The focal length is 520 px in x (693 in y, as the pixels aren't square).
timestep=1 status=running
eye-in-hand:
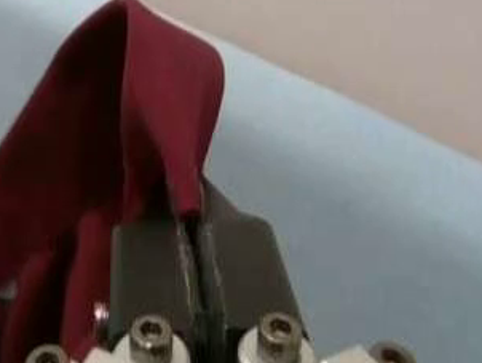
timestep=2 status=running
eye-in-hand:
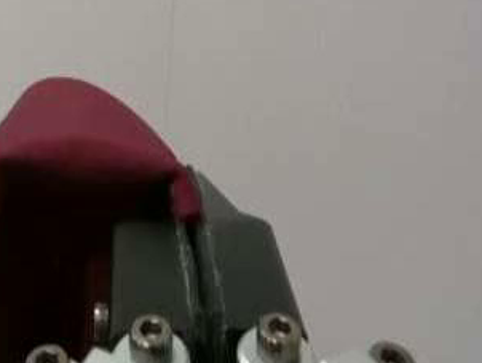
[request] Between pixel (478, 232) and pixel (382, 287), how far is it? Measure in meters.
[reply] 0.123m
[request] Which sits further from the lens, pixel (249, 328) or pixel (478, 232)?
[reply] pixel (478, 232)
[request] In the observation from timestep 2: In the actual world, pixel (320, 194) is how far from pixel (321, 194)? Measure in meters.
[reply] 0.002m
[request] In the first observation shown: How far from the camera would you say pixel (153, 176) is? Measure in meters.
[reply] 0.133m
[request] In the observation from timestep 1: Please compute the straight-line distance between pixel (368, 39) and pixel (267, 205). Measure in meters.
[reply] 0.180m
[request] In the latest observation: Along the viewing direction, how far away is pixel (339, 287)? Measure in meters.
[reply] 0.758m
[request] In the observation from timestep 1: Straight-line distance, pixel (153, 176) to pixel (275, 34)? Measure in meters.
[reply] 0.527m
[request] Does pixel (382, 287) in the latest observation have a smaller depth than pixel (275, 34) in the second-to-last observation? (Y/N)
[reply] N
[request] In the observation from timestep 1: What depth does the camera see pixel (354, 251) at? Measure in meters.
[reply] 0.536m
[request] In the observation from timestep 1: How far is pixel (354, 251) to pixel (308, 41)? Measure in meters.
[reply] 0.199m
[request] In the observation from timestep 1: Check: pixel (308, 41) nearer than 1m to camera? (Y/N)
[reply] Y
